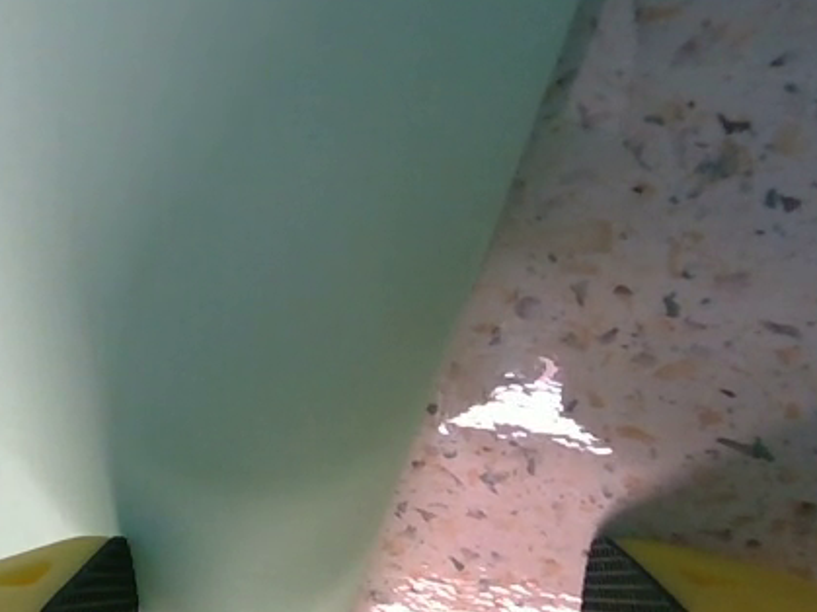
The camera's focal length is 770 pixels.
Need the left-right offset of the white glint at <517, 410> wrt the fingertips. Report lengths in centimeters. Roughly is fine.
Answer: 2 centimetres right
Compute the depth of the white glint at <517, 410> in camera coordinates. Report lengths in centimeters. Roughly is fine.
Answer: 9 centimetres
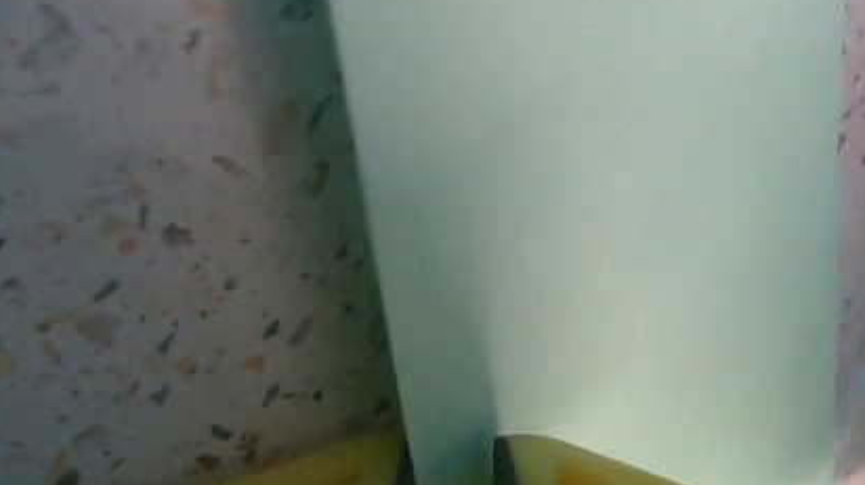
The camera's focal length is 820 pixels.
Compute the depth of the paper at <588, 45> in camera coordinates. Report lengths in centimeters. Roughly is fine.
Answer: 10 centimetres
